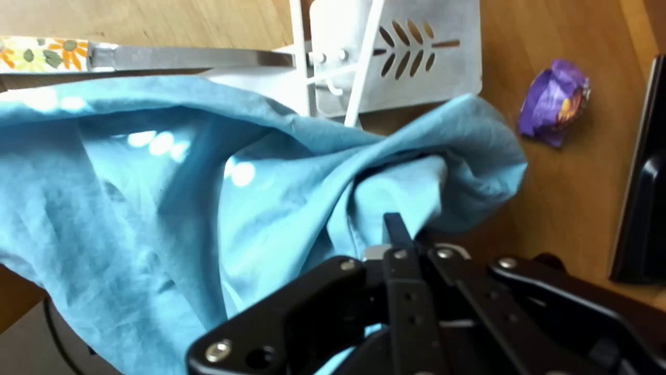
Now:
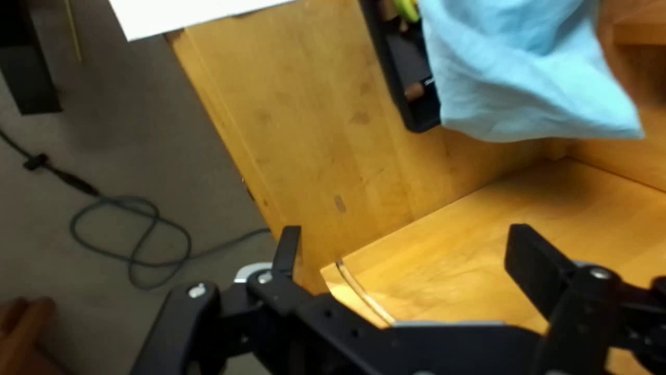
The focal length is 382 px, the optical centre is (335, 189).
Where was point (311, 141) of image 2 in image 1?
out of view
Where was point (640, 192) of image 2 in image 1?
out of view
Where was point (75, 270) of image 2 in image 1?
out of view
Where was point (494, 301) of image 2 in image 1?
out of view
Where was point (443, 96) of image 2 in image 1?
out of view
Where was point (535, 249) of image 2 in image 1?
on the gripper
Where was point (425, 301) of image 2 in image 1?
out of view
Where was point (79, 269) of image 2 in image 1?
out of view
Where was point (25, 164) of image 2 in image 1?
out of view
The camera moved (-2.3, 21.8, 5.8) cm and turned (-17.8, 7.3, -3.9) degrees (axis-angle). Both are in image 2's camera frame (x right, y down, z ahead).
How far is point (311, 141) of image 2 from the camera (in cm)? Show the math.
In image 1: out of view, so can't triangulate
Estimated depth ≈ 32.8 cm
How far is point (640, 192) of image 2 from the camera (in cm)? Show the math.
In image 1: out of view, so can't triangulate
Estimated depth ≈ 32.9 cm
